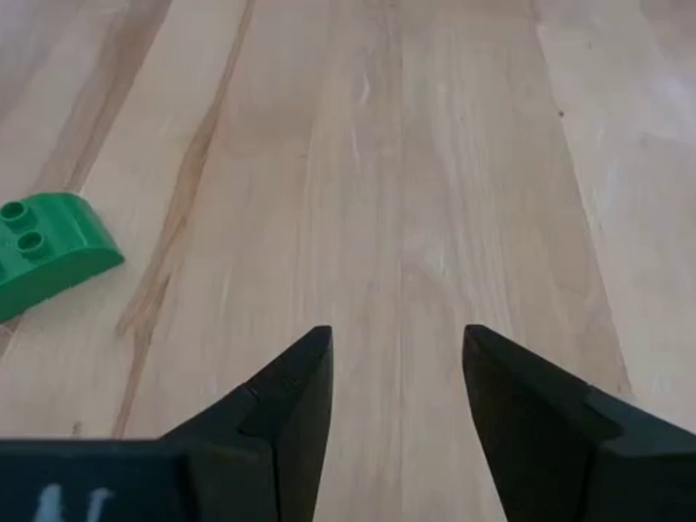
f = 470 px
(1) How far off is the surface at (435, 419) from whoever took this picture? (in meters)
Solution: Maybe 0.16 meters.
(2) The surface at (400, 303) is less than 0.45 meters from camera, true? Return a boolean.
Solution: True
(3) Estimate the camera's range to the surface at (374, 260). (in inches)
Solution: The surface at (374, 260) sits about 7 inches away.
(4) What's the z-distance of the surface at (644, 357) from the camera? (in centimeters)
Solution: Depth: 18 centimeters.
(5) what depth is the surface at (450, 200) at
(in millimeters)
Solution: Somewhere near 211 millimeters.
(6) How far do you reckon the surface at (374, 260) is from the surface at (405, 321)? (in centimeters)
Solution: It comes to 3 centimeters.
